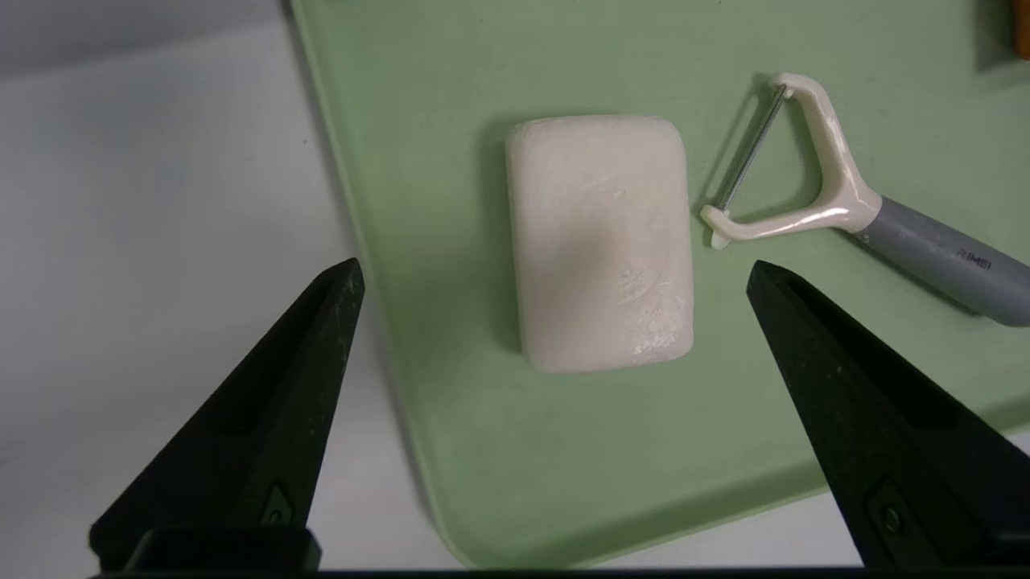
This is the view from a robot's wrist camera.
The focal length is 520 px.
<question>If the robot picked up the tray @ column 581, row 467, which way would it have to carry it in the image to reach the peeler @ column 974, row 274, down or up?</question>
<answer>up</answer>
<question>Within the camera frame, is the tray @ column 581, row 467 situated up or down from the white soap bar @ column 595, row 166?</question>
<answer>down</answer>
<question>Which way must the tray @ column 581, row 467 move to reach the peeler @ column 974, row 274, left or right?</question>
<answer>right</answer>
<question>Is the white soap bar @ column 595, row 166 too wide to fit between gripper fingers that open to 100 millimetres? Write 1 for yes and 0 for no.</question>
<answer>0</answer>
